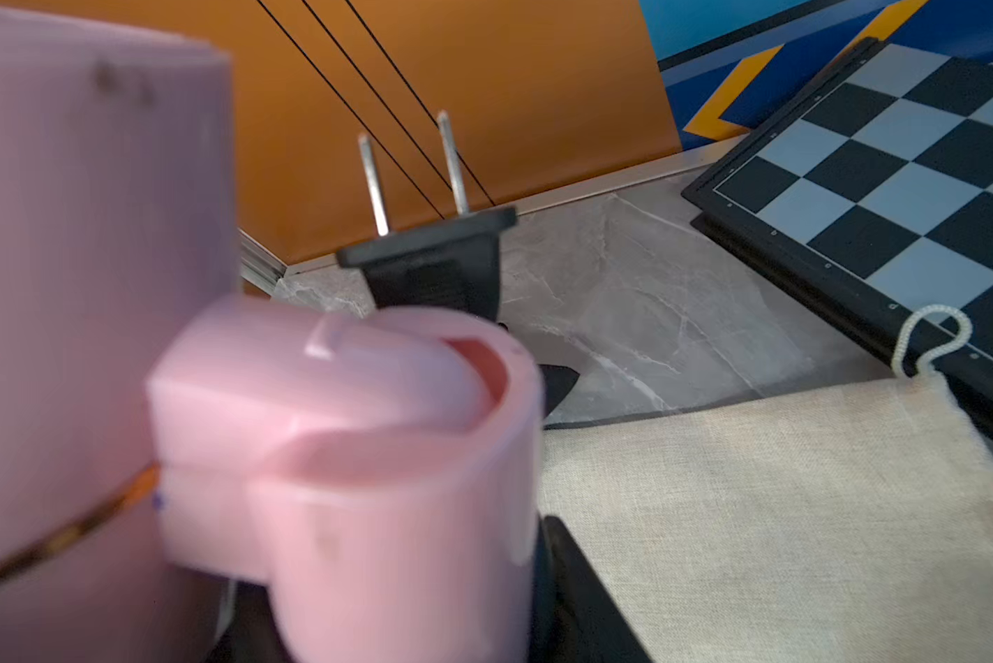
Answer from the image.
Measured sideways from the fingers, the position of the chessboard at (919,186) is 27.9cm to the right.
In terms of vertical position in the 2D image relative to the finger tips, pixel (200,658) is further down.
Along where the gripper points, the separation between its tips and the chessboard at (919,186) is 20.1cm.
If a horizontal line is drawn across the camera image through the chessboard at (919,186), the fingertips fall below it.
